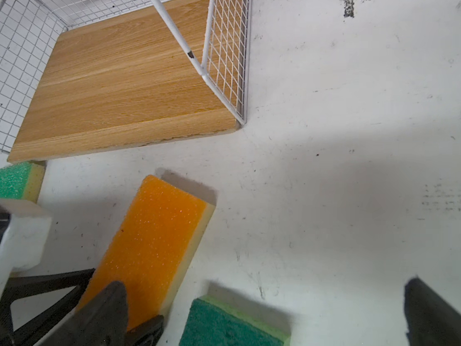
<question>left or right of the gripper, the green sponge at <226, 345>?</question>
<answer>left</answer>
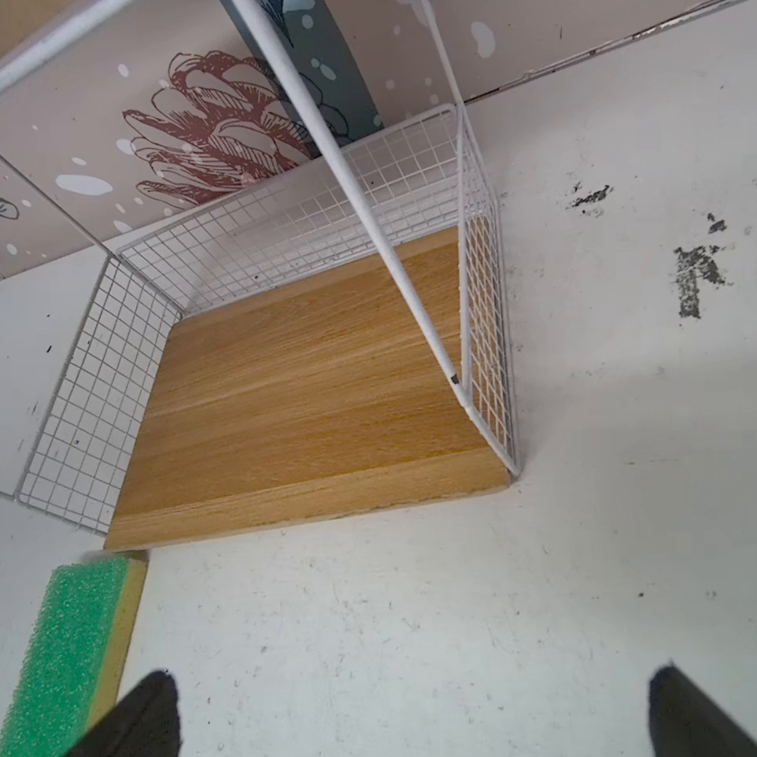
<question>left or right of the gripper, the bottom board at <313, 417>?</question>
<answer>left</answer>
